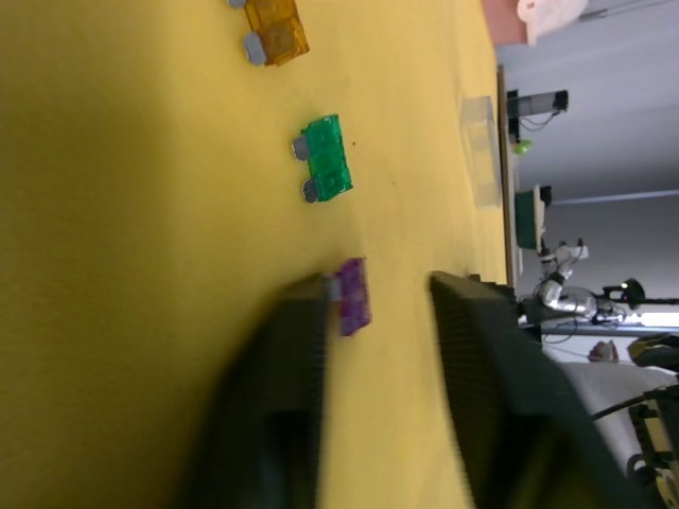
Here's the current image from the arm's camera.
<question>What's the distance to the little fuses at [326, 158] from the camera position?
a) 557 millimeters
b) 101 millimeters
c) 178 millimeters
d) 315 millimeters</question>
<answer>b) 101 millimeters</answer>
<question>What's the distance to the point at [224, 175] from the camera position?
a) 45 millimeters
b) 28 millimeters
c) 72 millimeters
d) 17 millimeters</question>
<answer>c) 72 millimeters</answer>
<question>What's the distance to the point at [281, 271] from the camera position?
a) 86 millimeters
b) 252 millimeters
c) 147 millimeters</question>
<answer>a) 86 millimeters</answer>
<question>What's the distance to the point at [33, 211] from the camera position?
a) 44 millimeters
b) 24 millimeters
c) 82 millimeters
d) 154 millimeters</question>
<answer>a) 44 millimeters</answer>
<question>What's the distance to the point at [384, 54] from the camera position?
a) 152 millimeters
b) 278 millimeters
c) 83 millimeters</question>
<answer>a) 152 millimeters</answer>
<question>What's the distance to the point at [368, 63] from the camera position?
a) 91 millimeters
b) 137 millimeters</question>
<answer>b) 137 millimeters</answer>
